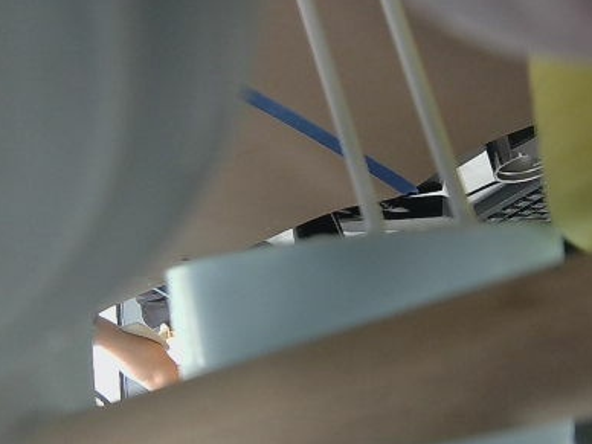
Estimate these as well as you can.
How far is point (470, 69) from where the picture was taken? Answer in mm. 336 millimeters.
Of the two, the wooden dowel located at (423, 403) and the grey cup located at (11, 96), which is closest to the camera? The wooden dowel.
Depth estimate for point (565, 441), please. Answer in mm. 97 millimeters.
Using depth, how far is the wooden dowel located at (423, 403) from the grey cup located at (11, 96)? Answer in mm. 76 millimeters.
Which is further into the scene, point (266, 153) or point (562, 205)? Point (266, 153).
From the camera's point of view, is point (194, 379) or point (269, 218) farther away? Point (269, 218).
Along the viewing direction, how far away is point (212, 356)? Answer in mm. 96 millimeters.
